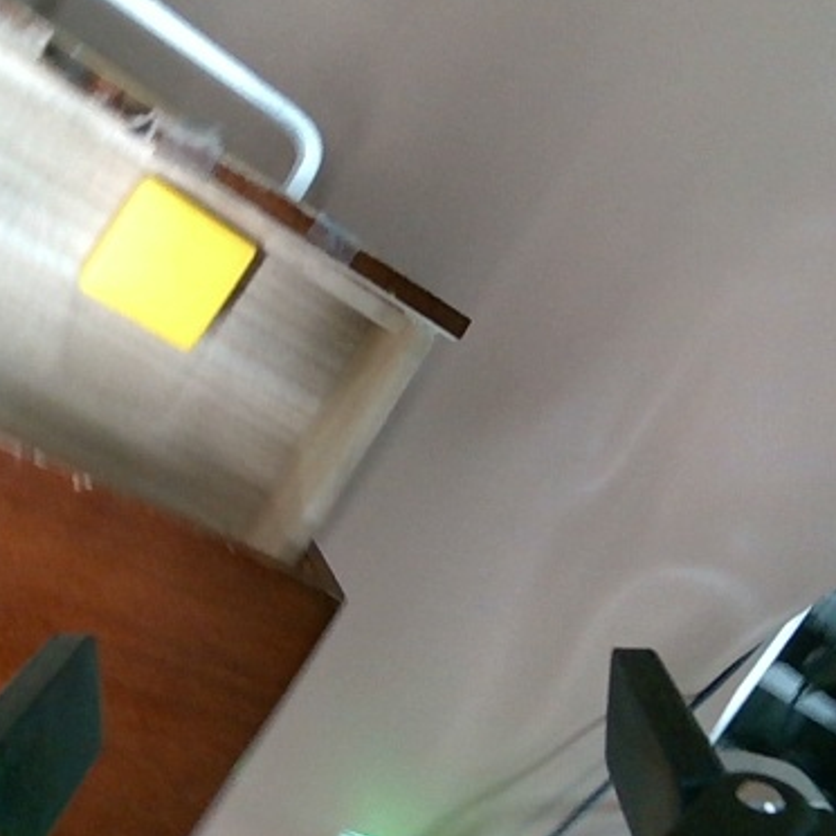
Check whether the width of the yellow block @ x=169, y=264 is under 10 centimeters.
Yes
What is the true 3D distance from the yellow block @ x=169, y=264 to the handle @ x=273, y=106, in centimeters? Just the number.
19.3
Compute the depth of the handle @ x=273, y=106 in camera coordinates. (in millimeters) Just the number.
488
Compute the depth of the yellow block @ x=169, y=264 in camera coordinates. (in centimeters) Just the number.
33.2
